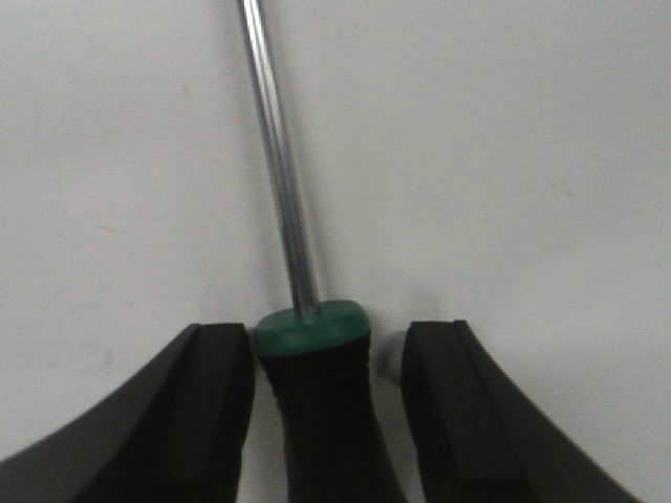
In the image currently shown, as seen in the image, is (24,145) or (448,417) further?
(24,145)

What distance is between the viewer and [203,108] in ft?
0.417

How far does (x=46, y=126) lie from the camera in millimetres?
128

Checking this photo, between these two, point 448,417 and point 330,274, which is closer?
point 448,417

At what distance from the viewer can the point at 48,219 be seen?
0.130 m

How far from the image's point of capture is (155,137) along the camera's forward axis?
12.8cm

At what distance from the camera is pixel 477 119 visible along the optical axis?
127 mm

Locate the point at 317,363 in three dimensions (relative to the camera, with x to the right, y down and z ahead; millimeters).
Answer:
(-1, 28, 106)

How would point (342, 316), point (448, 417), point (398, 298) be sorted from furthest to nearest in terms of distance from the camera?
point (398, 298) → point (342, 316) → point (448, 417)

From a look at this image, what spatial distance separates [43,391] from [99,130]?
0.068 meters

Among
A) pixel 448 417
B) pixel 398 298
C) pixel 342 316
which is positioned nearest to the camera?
pixel 448 417

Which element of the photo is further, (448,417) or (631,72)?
(631,72)

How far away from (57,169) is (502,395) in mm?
113

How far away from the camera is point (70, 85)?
12.7 cm

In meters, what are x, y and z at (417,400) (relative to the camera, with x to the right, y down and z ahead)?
(0.018, 0.033, 0.098)

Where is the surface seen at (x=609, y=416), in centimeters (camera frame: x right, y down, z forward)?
(7.3, 4.9, 13.4)

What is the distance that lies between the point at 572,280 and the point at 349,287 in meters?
0.056

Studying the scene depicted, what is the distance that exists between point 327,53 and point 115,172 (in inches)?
2.35

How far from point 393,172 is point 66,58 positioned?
0.084 m

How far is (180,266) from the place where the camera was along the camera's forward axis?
0.430 feet

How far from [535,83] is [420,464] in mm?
91

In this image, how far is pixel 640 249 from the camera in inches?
5.11

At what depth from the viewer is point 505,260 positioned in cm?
13.0
